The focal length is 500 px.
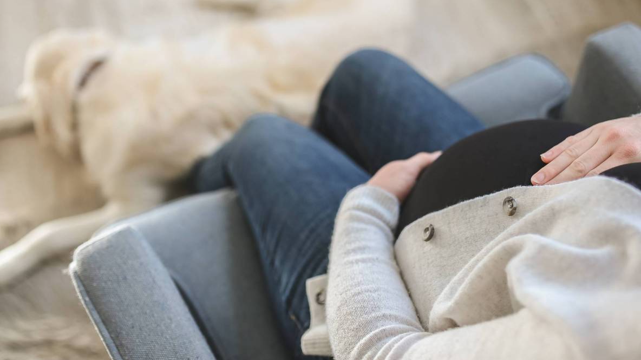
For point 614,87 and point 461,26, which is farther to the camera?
point 461,26

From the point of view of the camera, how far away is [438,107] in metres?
0.98

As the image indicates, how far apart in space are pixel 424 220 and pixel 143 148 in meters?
0.85

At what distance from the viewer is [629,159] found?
574mm

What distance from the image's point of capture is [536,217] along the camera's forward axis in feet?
1.62

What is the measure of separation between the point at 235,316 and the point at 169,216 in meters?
0.24

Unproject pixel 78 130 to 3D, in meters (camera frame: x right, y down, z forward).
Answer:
(-0.68, -0.14, 1.38)

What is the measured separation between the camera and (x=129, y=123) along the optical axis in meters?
1.26

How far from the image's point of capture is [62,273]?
126cm

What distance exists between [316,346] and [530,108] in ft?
2.40

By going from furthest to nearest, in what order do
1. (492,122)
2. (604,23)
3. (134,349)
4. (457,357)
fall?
(604,23) > (492,122) > (134,349) > (457,357)

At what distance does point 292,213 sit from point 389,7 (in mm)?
923

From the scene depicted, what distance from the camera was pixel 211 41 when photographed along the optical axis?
1527 millimetres

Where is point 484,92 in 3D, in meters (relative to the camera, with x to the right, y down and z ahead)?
(0.38, -0.20, 1.13)

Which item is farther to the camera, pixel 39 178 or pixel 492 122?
pixel 39 178

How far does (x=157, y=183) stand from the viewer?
1.33m

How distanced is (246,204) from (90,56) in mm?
717

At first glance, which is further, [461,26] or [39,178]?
[461,26]

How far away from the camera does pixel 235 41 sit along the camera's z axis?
145cm

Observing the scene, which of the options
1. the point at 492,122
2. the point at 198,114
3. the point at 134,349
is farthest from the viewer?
the point at 198,114

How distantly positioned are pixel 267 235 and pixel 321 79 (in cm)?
66

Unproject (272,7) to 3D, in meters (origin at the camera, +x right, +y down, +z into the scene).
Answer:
(-0.17, -0.62, 1.77)

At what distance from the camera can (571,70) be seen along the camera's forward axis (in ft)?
5.48
